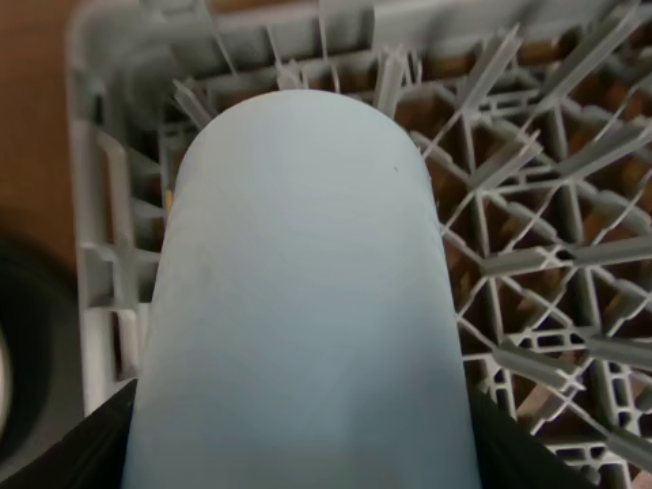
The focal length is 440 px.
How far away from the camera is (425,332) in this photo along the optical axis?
76 mm

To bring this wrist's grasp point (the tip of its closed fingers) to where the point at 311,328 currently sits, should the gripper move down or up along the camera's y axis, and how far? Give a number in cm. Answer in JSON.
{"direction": "up", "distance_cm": 2.2}

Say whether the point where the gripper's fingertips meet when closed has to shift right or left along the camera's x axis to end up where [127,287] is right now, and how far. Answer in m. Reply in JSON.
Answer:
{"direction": "left", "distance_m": 0.098}

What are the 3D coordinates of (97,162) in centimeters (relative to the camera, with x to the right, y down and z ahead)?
(-11.9, -4.3, 21.8)

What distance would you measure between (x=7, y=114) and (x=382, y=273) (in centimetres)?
37.8

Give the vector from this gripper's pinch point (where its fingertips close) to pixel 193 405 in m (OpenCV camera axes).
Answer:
(-0.011, -0.011, -0.031)

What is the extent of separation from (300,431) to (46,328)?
31.1 centimetres

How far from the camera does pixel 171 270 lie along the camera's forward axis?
8.0cm

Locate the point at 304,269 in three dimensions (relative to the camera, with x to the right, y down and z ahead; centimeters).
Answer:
(-0.4, 0.4, 7.2)

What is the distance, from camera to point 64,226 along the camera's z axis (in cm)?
31.2

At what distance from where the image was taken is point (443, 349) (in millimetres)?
79

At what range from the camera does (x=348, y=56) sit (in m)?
0.298

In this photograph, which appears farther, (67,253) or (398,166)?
(67,253)

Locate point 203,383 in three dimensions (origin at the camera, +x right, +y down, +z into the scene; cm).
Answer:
(-1.9, 2.1, 6.5)

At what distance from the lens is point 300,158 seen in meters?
0.082

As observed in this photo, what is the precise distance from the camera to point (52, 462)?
62mm

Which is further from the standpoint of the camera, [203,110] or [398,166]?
[203,110]

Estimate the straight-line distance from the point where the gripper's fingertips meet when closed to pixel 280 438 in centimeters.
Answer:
3.6

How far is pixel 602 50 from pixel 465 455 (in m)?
0.273

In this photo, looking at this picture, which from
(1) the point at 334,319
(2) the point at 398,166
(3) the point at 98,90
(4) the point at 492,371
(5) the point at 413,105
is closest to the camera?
(1) the point at 334,319

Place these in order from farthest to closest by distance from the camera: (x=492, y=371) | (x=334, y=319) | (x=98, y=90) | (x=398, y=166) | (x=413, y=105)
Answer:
(x=413, y=105), (x=492, y=371), (x=98, y=90), (x=398, y=166), (x=334, y=319)

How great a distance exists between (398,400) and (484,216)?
23.6 centimetres

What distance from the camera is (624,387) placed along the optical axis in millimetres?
267

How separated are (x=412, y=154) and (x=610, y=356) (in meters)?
0.233

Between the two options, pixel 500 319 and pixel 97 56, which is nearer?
pixel 97 56

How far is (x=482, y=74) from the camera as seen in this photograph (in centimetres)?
26.4

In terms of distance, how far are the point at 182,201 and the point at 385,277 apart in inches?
1.71
